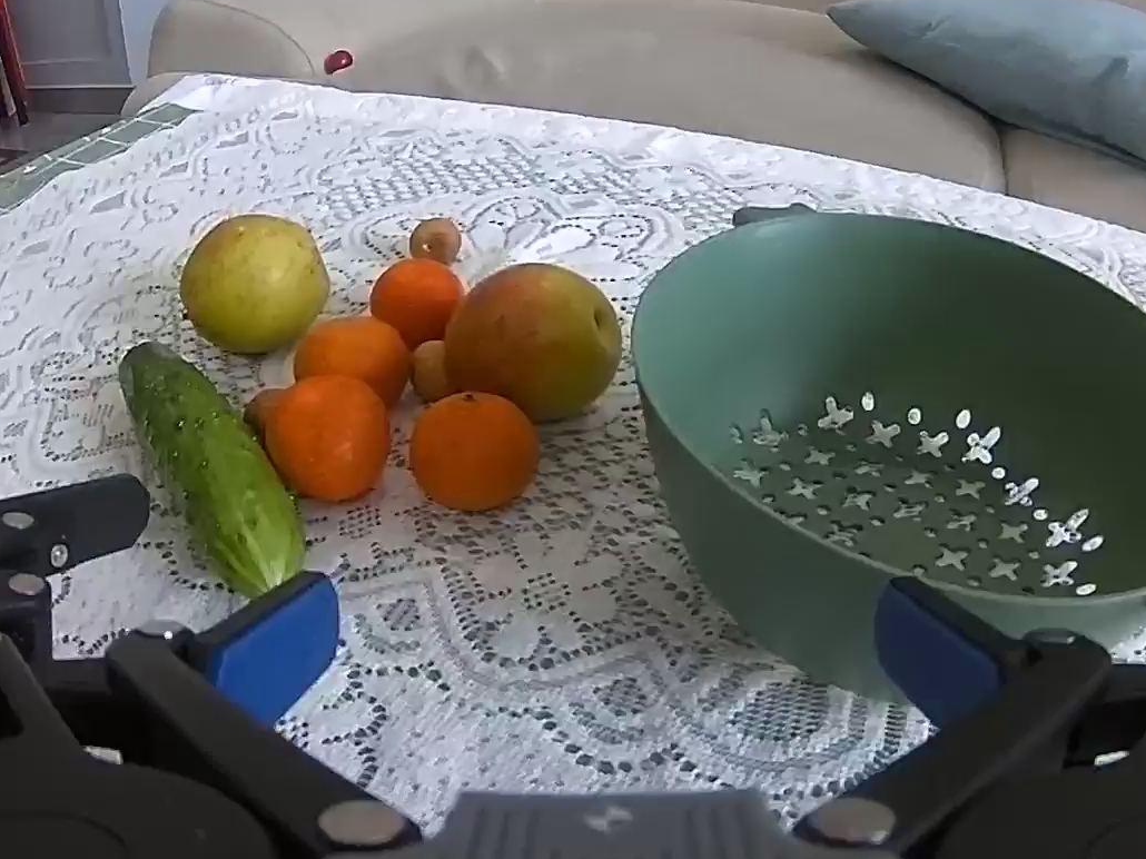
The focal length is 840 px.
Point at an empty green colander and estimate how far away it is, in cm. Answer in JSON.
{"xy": [935, 414], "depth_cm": 33.0}
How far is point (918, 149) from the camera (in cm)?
67.0
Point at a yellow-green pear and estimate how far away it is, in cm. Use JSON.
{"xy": [253, 283], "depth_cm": 34.2}
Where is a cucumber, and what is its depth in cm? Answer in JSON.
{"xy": [211, 470], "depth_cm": 25.4}
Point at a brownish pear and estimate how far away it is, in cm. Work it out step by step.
Location: (534, 342)
Opposite edges: (456, 308), (617, 371)
Size in the image = sqrt((617 - 456)^2 + (371 - 308)^2) = 173 px
Physical size: about 6.7 cm
Distance = focal length * physical size / size in the image = 840 * 6.7 / 173 = 32.5 cm
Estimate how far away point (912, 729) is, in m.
0.220
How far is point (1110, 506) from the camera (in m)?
0.265
